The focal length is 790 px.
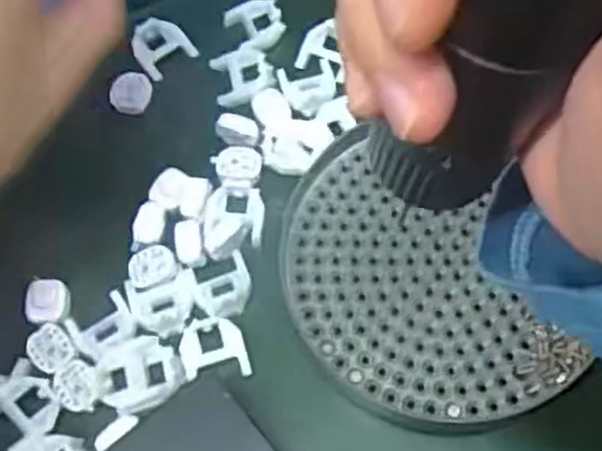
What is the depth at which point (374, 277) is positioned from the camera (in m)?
0.28

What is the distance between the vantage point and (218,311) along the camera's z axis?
0.28m

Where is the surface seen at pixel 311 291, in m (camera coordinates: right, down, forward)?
(0.004, 0.023, 0.276)

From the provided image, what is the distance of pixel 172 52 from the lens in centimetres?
33.4

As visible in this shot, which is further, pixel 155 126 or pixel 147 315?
pixel 155 126

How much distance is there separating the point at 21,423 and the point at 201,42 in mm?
163

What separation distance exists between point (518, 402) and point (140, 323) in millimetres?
132

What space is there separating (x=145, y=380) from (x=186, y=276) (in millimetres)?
39

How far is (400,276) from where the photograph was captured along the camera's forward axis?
0.28 meters

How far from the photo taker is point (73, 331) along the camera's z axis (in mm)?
286

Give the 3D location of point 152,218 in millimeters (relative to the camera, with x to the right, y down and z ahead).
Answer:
(-54, -3, 295)

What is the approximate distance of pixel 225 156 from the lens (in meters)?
0.30

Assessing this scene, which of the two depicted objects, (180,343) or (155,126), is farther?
(155,126)

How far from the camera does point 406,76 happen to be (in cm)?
13.7

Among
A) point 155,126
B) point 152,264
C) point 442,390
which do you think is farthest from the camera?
point 155,126

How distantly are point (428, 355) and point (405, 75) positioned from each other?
5.82 inches

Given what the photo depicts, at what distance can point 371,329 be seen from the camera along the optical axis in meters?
0.27

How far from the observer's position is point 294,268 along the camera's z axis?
0.28 meters

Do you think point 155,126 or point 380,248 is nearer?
point 380,248

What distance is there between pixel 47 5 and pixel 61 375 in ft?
0.41

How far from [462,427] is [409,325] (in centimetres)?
3.8

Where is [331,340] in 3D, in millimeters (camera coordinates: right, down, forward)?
(10, 39, 269)

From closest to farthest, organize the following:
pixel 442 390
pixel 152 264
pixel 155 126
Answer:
1. pixel 442 390
2. pixel 152 264
3. pixel 155 126
